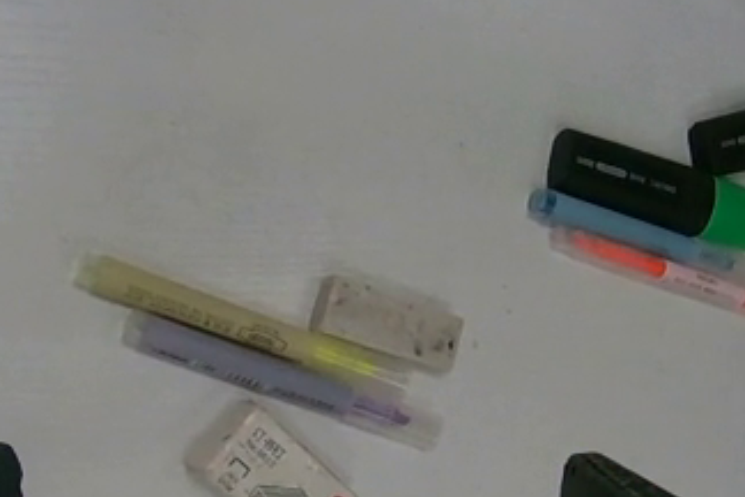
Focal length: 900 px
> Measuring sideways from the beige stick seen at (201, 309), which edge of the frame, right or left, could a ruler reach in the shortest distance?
Left
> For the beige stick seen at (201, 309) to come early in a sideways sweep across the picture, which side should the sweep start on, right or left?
Left
